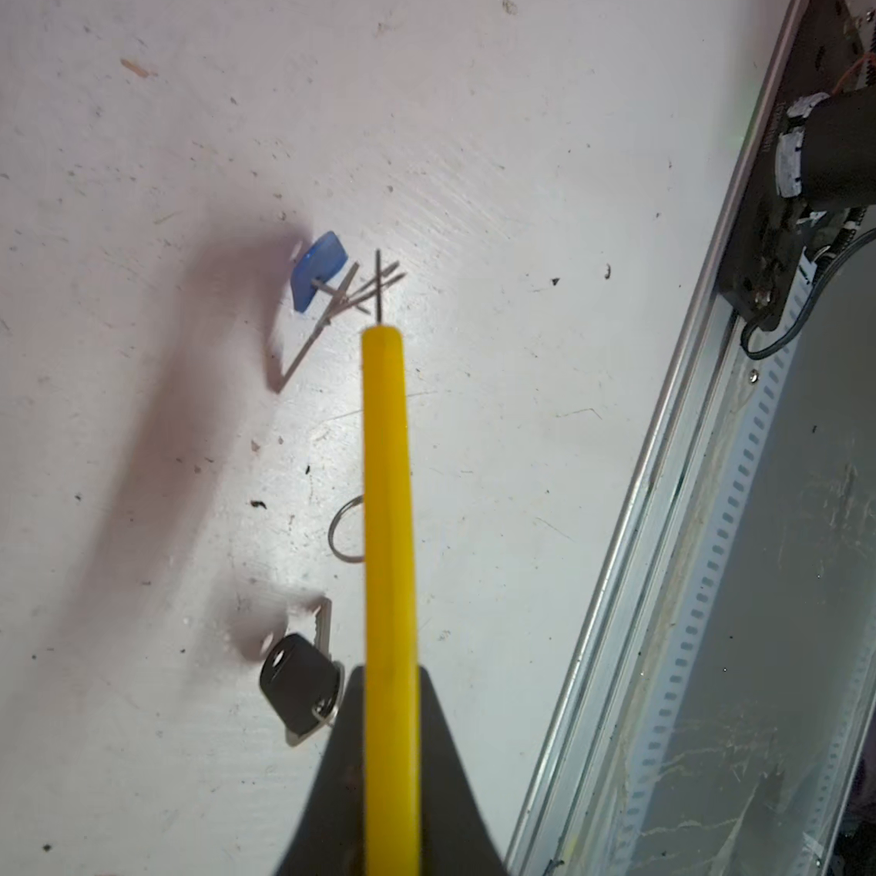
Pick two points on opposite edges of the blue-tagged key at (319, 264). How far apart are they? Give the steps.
True span ≈ 2.6 cm
Endpoints: (291, 297), (340, 240)
Apparent span = sqrt((340 - 291)^2 + (297 - 240)^2) = 75 px
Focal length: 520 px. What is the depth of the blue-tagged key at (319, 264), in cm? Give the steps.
Depth = focal length * true span / apparent span = 520 * 2.6 / 75 = 18.0 cm
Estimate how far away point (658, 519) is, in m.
0.32
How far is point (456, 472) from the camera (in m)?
0.23
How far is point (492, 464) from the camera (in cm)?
24.5
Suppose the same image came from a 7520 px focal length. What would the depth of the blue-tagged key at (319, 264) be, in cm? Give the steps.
Depth = focal length * true span / apparent span = 7520 * 2.6 / 75 = 260.7 cm
